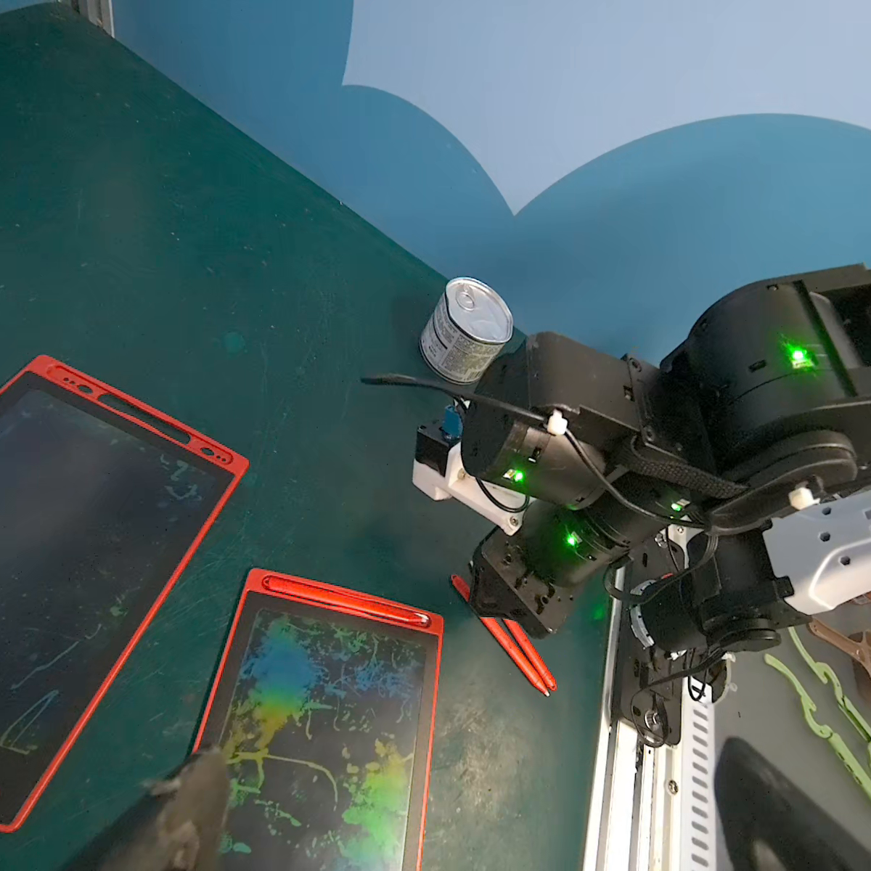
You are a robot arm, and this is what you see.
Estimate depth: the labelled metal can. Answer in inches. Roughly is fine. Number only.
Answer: 17
